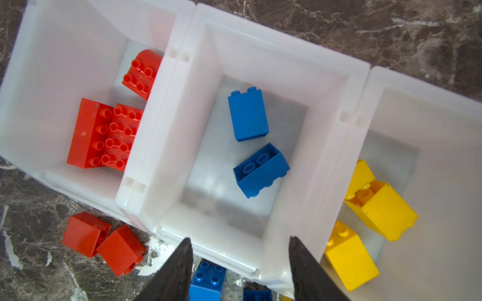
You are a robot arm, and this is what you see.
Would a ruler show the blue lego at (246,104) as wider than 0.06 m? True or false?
false
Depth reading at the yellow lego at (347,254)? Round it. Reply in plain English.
Roughly 0.15 m.
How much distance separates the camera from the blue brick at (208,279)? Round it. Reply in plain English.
Around 0.17 m.
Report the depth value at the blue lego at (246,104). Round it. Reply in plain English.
It's roughly 0.15 m from the lens.
